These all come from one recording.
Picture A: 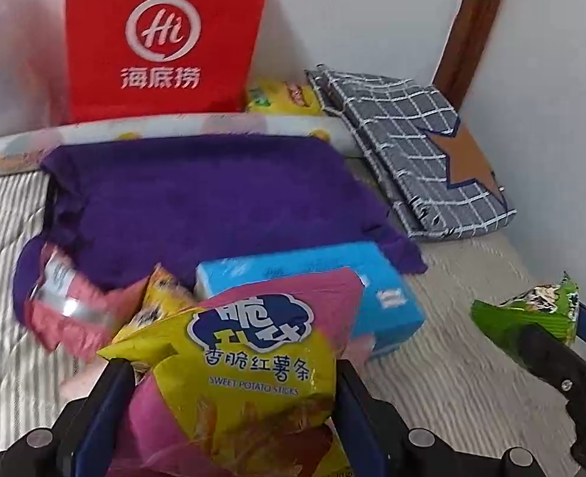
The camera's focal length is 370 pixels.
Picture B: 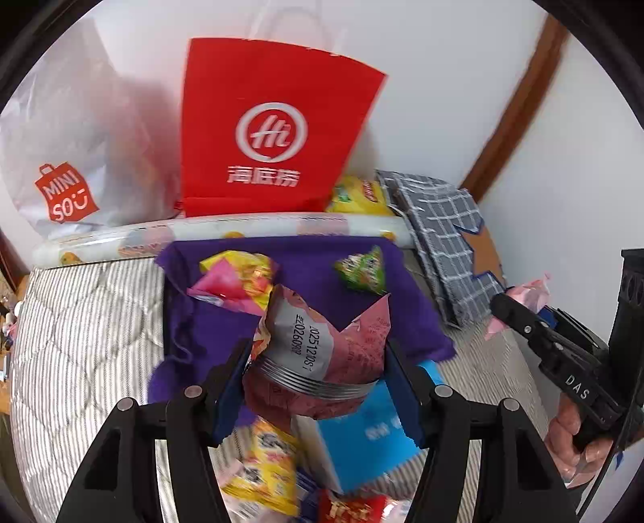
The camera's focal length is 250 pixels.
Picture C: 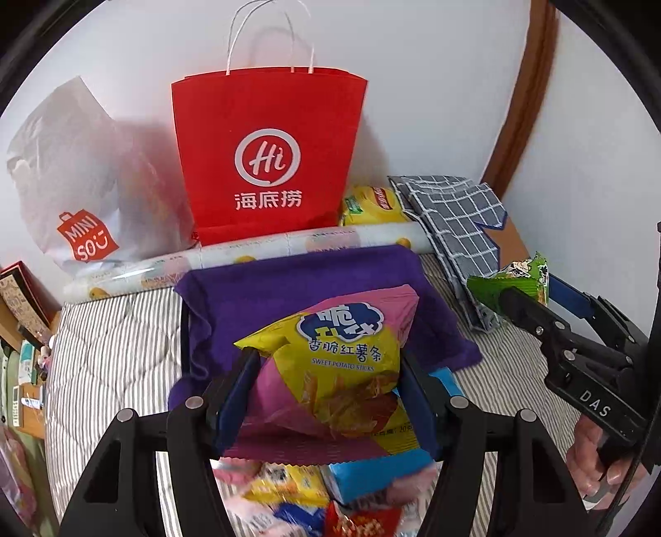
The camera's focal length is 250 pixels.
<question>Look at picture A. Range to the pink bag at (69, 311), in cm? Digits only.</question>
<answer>18.5</answer>
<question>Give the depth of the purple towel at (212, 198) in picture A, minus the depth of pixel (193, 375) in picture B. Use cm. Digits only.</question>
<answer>16.9</answer>
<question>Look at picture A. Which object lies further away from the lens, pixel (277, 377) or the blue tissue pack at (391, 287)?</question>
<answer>blue tissue pack at (391, 287)</answer>
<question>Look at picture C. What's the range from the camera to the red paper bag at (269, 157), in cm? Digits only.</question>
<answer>28.6</answer>
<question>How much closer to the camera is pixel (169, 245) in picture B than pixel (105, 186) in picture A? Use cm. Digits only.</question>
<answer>9.3</answer>
